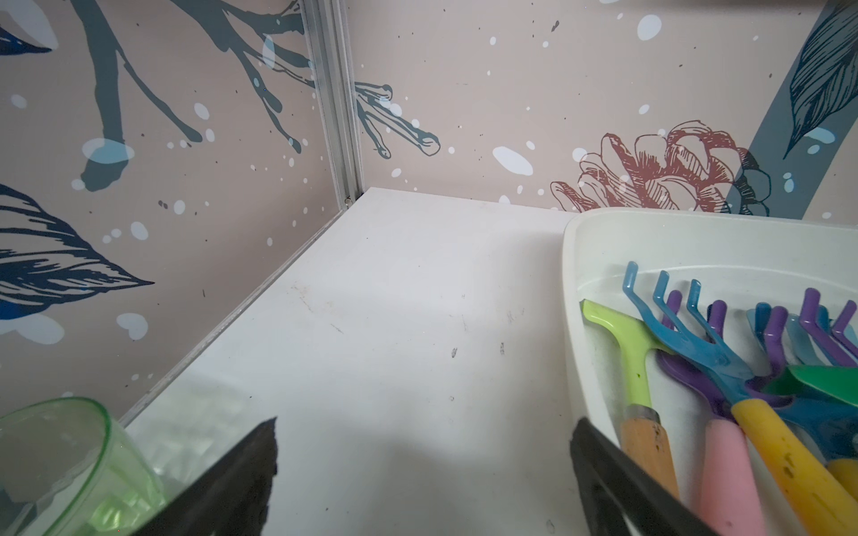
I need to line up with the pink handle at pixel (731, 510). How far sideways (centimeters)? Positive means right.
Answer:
+15.1
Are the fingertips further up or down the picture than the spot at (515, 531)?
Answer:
up
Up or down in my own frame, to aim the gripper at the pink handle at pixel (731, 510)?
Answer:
down
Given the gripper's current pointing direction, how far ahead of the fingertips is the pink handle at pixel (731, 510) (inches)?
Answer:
0.7
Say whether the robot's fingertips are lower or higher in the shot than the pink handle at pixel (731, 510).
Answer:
higher
